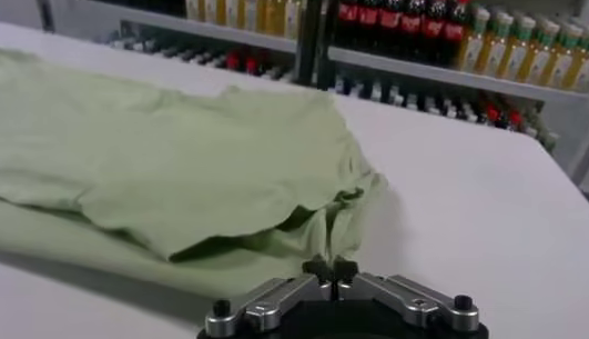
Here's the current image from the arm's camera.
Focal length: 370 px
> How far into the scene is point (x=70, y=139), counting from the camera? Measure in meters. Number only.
0.397
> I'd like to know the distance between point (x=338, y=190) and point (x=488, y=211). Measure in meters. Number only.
0.176
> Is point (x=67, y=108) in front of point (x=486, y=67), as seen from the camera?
Yep.
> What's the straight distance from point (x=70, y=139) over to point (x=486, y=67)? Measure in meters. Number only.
1.217
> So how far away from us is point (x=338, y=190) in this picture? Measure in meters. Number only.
0.329
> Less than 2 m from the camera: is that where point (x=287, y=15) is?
Yep.
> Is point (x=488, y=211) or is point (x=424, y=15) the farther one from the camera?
point (x=424, y=15)
